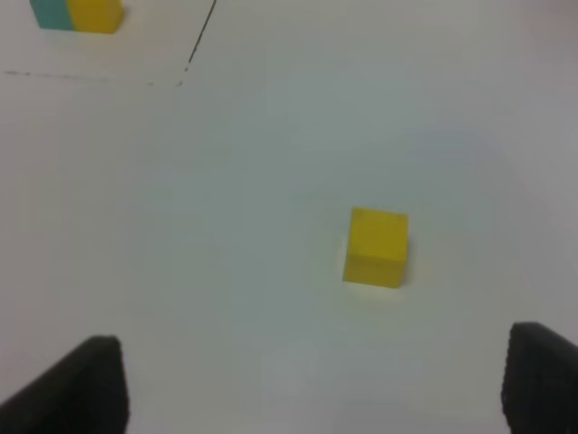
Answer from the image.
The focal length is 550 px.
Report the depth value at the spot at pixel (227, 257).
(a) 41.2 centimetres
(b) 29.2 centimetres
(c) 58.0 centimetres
a
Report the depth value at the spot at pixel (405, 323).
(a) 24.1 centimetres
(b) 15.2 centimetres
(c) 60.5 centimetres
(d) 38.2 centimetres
d
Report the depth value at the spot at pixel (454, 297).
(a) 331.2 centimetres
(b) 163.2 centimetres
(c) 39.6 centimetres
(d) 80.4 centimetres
c
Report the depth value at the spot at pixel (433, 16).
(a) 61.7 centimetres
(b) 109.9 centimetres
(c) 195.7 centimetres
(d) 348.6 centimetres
a
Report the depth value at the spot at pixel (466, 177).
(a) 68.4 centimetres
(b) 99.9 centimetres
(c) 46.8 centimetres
c
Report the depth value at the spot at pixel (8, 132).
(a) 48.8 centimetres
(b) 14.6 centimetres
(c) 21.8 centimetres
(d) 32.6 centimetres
a
